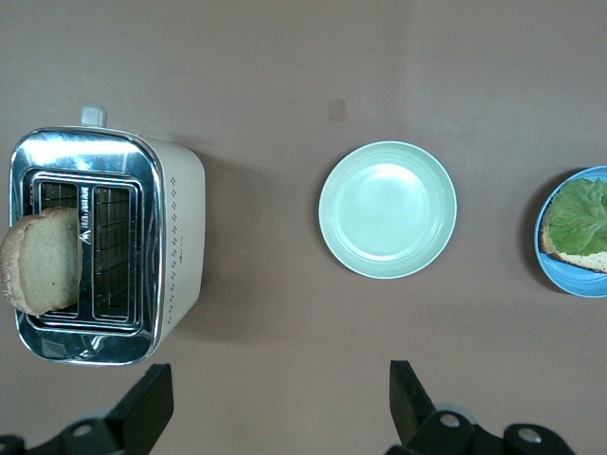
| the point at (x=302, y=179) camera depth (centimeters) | 54.2 |
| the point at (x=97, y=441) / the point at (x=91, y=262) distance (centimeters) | 31.8 |
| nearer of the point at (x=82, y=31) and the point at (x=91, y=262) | point at (x=91, y=262) |
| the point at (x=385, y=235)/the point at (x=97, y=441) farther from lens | point at (x=385, y=235) |
